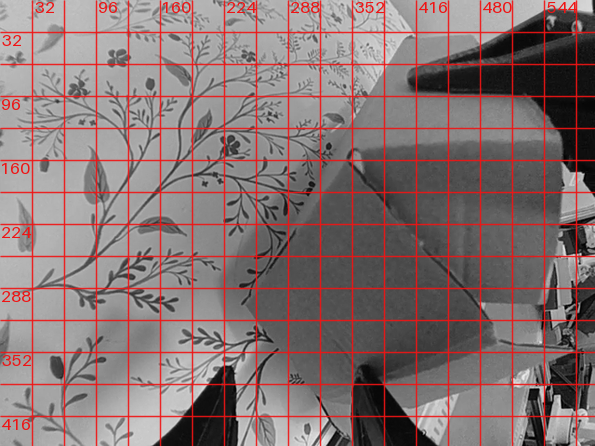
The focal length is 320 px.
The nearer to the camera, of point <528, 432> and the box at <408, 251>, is the box at <408, 251>.
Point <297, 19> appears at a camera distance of 28.6 cm.
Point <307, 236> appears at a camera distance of 9.0 cm.
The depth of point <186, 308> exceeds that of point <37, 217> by 3.7 cm.
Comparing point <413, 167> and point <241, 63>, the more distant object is point <241, 63>.
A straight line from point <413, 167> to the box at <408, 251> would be 1.9 cm long.
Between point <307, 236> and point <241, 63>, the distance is 18.9 cm.
